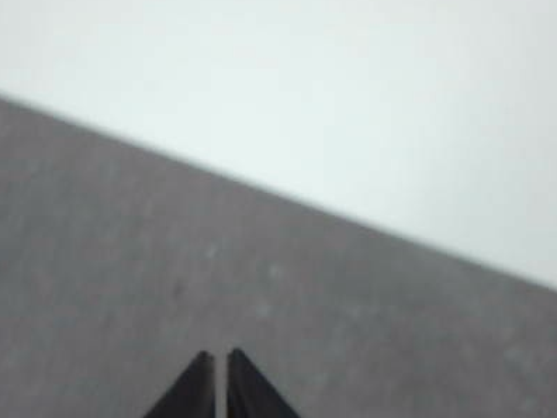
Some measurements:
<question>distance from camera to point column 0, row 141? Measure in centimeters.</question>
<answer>62.5 centimeters or so.</answer>
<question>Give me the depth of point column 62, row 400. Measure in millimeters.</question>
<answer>361 millimeters.</answer>
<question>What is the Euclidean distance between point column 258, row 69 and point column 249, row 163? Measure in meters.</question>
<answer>Around 0.114 meters.</answer>
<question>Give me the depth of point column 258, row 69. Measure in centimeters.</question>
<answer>The camera is 72.0 centimeters from point column 258, row 69.</answer>
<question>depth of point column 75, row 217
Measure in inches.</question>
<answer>Roughly 21.7 inches from the viewpoint.</answer>
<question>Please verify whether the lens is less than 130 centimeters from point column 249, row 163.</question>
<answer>Yes.</answer>
